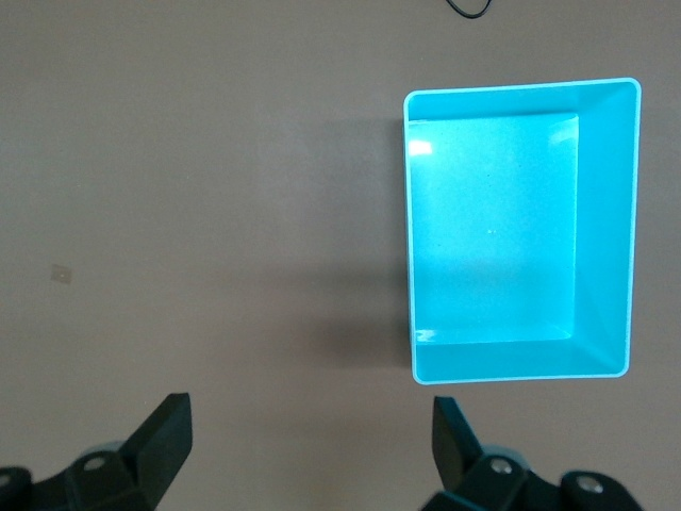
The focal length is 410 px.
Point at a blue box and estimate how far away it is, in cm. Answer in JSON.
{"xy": [521, 170], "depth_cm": 52.5}
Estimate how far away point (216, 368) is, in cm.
57.6
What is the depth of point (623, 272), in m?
0.44
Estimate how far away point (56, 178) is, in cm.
55.1
